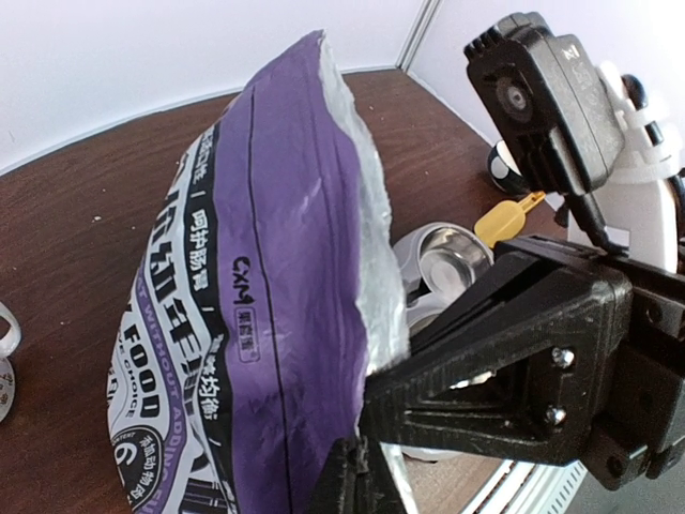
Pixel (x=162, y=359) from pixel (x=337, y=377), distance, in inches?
About 4 in.
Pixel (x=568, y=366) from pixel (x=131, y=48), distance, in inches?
About 24 in.
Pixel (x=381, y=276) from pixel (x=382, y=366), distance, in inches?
About 1 in.
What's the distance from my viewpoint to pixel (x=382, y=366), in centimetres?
Looks like 10 cm.
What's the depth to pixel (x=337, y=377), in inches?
I'd estimate 4 in.
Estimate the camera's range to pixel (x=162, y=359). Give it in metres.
It's about 0.14 m away.
